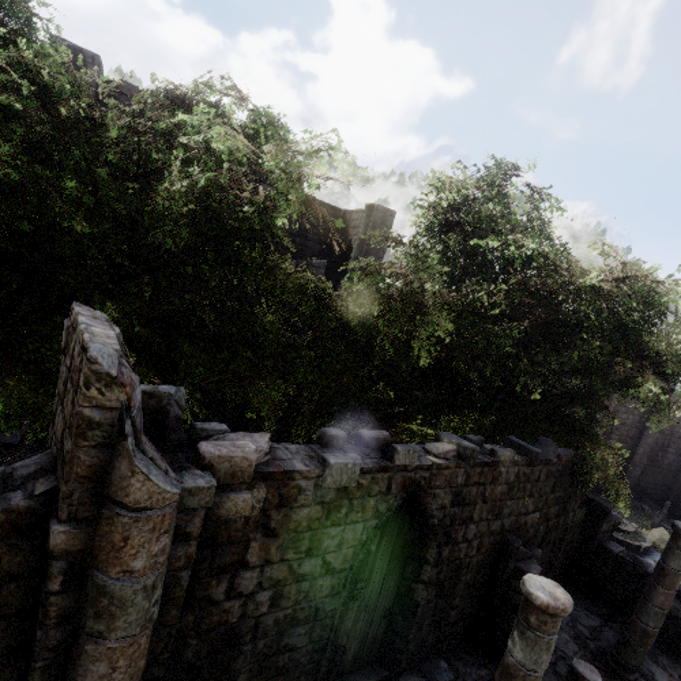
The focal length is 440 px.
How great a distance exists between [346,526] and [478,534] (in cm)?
398

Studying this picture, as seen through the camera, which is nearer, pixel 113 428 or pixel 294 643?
pixel 113 428

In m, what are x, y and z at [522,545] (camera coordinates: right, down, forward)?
(4.39, 4.94, 10.09)

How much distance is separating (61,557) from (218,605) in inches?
90.9

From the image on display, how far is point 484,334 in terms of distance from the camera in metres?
9.66

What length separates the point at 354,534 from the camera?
21.3ft

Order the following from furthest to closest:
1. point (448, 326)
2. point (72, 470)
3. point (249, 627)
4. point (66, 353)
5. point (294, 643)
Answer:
point (448, 326) → point (294, 643) → point (249, 627) → point (66, 353) → point (72, 470)

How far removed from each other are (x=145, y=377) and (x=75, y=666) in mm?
6033

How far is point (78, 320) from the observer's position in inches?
156

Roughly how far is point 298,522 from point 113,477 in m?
2.74

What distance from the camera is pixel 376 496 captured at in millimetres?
6568

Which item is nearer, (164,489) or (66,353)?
(164,489)

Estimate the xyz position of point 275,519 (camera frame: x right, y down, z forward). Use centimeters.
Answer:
(-81, 228, 548)

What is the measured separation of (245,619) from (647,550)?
86.5 ft

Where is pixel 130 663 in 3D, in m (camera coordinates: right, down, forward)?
(-2.00, 3.09, 4.10)

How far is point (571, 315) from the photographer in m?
8.56

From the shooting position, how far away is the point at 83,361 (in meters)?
3.57

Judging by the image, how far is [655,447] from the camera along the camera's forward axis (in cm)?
3449

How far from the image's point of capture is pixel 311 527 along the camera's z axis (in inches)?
232

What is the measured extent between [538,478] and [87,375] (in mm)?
9569

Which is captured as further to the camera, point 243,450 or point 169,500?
point 243,450

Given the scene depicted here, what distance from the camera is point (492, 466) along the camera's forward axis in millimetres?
8466

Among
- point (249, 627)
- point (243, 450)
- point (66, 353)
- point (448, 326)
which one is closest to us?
point (66, 353)
